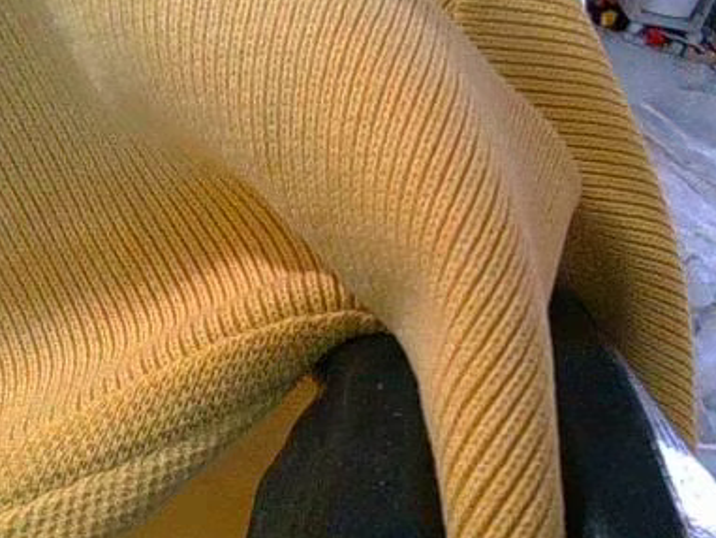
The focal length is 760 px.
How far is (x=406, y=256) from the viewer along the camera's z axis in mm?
62

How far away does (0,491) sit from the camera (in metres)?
0.07

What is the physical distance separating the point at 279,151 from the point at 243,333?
0.060ft

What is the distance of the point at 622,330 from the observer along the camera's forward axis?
0.09m

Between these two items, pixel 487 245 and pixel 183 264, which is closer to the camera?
pixel 487 245

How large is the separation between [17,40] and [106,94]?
1.2cm

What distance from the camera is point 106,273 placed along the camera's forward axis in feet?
0.29

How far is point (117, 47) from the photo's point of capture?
78 mm

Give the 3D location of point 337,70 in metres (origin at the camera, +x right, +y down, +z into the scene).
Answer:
(-0.002, -0.016, 0.065)

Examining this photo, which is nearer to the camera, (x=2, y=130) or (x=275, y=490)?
(x=275, y=490)

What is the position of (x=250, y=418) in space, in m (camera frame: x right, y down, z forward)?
(-0.010, 0.014, 0.073)

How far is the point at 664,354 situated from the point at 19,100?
0.259 ft

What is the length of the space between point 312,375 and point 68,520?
2.5 cm

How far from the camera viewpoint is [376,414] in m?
0.06

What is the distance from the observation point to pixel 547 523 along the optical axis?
0.05 m

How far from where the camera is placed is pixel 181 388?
0.237 ft

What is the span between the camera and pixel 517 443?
0.06 meters

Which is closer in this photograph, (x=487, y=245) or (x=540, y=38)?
(x=487, y=245)

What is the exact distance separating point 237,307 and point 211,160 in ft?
0.05

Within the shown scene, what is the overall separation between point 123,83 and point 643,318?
0.208ft

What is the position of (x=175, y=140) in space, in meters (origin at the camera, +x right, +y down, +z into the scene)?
(-0.019, -0.013, 0.080)
